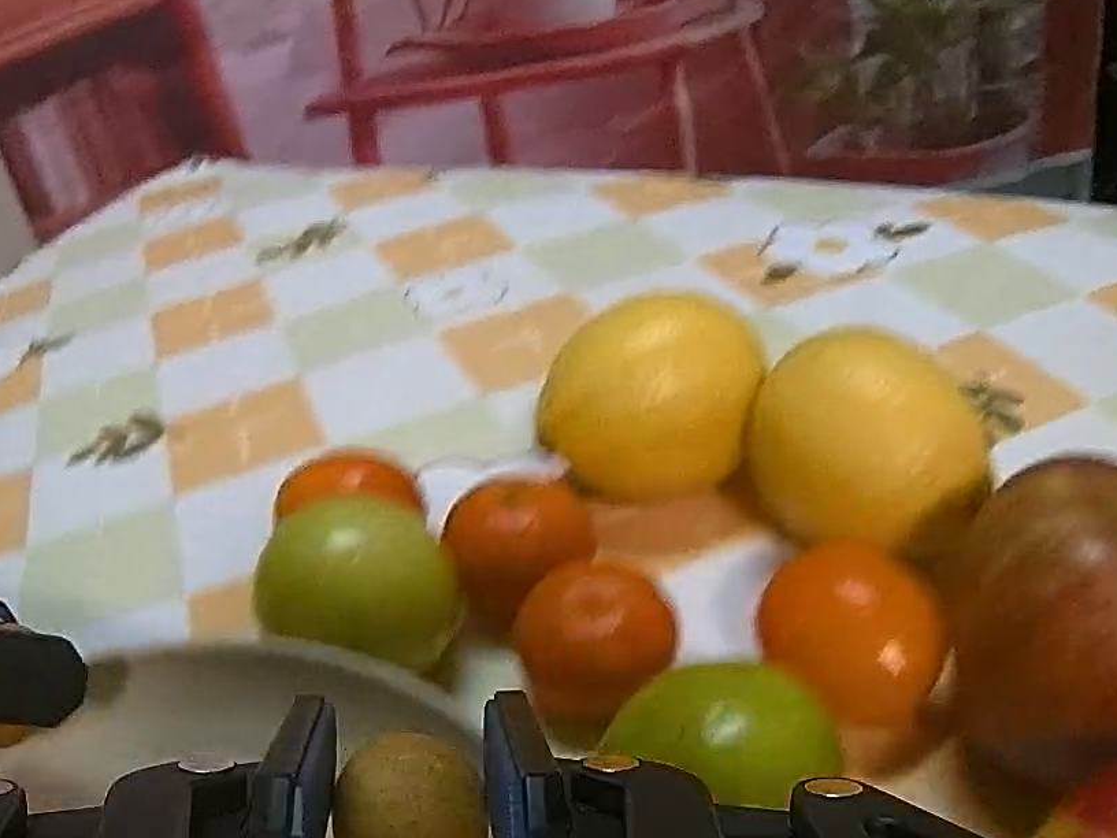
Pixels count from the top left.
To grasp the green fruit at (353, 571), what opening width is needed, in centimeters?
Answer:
4.8 cm.
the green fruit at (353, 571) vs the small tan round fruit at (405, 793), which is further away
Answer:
The green fruit.
